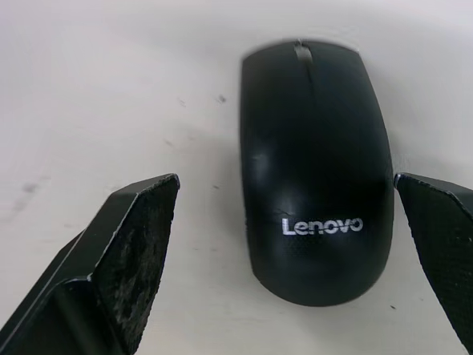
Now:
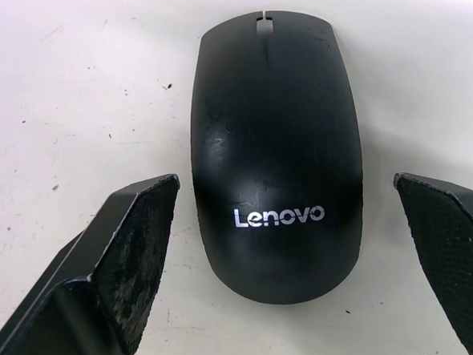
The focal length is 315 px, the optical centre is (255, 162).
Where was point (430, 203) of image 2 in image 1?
on the gripper
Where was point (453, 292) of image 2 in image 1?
on the gripper
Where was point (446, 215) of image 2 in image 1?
on the gripper
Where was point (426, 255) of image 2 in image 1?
on the gripper
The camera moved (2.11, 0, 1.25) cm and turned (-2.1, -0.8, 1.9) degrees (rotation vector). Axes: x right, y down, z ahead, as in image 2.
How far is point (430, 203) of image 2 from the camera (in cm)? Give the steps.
Same point in image 1: it moves with the camera, so can't triangulate
Depth ≈ 8.0 cm
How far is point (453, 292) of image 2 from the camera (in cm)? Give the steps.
Same point in image 1: it moves with the camera, so can't triangulate
Depth ≈ 7.1 cm
